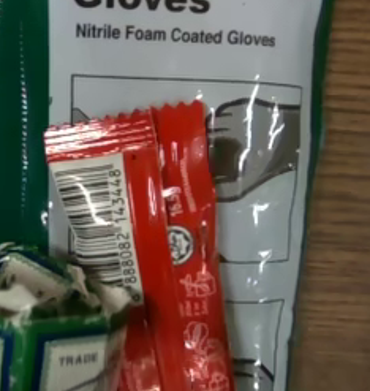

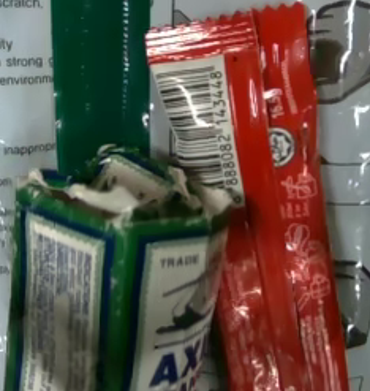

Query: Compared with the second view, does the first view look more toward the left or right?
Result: right
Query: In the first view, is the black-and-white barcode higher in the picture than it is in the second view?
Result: no
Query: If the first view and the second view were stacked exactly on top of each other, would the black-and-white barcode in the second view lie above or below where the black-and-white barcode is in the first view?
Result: above
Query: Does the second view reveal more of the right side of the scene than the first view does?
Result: no
